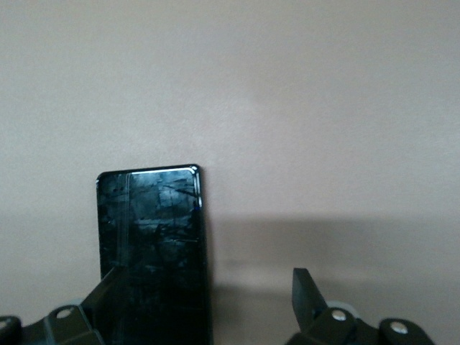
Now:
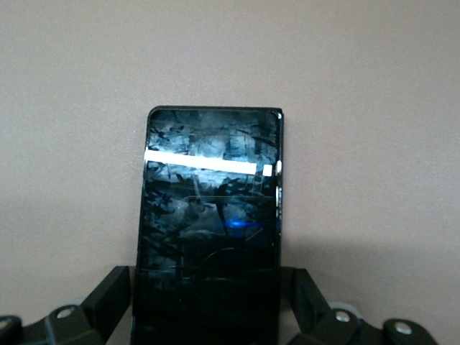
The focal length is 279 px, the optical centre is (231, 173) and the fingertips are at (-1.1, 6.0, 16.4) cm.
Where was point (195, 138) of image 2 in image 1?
[133, 195]
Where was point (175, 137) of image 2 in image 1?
[118, 196]
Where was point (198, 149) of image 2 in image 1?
[136, 204]
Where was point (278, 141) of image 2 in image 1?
[195, 191]
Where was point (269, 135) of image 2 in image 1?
[188, 187]
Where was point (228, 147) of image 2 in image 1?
[158, 200]
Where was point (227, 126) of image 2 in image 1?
[156, 184]
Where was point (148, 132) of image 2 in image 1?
[98, 194]
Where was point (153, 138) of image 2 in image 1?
[102, 198]
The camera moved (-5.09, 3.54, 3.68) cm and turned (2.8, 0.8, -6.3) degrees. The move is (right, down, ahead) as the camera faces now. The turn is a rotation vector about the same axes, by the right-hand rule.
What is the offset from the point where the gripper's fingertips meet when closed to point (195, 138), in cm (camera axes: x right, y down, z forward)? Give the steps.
Same point in image 1: (133, 195)
Lens distortion: small
Corrected for the turn = (133, 195) rotated by (-2.8, -0.8, 6.3) degrees = (126, 198)
Shift in x = 126 − 195 = -69 px
Pixels from centre = 126 − 231 = -105 px
Depth = (focal length × move right − pixels from centre × move ahead) / shift = (279 × (-5.09) − (-105) × 3.68) / (-69) = (-1420.11 − (-386.4)) / (-69) = -1033.71 / (-69) = 15.0 cm
Right of the camera = (x − centre x) × depth / focal length = (195 − 231) × 15.0 / 279 = -1.9 cm
Down from the camera = (y − centre y) × depth / focal length = (138 − 173) × 15.0 / 279 = -1.9 cm
Offset = (right, down, depth) − fingertips = (-1.9, -1.9, 15.0) − (-1.1, 6.0, 16.4) = (-0.8, -7.9, -1.4) cm
Would closing now pinch that exact spot? no
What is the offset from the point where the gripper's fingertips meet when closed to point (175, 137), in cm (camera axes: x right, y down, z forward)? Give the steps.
Same point in image 1: (118, 196)
Lens distortion: small
Corrected for the turn = (118, 196) rotated by (-2.8, -0.8, 6.3) degrees = (110, 197)
Shift in x = 110 − 175 = -65 px
Pixels from centre = 110 − 231 = -121 px
Depth = (focal length × move right − pixels from centre × move ahead) / shift = (279 × (-5.09) − (-121) × 3.68) / (-65) = (-1420.11 − (-445.28)) / (-65) = -974.83 / (-65) = 15.0 cm
Right of the camera = (x − centre x) × depth / focal length = (175 − 231) × 15.0 / 279 = -3.0 cm
Down from the camera = (y − centre y) × depth / focal length = (137 − 173) × 15.0 / 279 = -1.9 cm
Offset = (right, down, depth) − fingertips = (-3.0, -1.9, 15.0) − (-1.1, 6.0, 16.4) = (-1.9, -7.9, -1.4) cm
Would closing now pinch that exact spot? no
